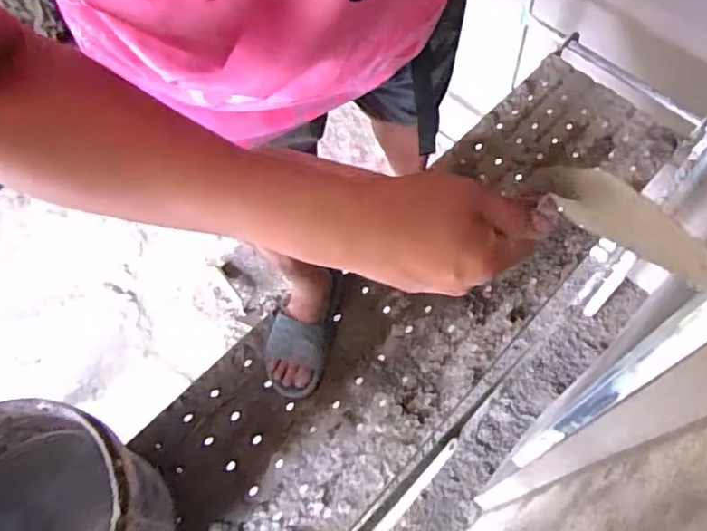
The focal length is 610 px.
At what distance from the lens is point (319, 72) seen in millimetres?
432

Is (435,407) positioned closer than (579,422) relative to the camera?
No

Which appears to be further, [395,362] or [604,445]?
[395,362]

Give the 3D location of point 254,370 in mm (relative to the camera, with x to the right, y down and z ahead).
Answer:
(-172, 190, 1184)

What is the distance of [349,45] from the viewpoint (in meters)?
0.40

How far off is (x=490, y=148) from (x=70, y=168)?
1.14 m

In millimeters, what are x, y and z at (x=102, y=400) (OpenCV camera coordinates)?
(-838, 456, 2273)

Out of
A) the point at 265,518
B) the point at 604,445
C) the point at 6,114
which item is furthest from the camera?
the point at 265,518

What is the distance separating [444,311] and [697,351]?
72.8cm

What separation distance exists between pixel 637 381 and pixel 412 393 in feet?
1.91

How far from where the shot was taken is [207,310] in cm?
256.4

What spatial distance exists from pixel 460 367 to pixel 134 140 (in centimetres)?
89.5

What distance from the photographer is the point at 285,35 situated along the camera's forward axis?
14.29 inches

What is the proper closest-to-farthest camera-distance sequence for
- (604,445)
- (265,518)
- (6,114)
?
(6,114)
(604,445)
(265,518)

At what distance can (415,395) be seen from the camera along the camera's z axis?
1.15 meters

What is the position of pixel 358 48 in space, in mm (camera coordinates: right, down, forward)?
(6, -153, 422)

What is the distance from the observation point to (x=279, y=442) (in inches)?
44.93

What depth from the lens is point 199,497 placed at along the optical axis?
1122 mm

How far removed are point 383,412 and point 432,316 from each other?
0.674 feet

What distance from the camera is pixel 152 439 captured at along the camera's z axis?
3.753 ft

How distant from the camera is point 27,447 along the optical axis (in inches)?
43.55

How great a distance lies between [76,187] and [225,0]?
13.6 cm
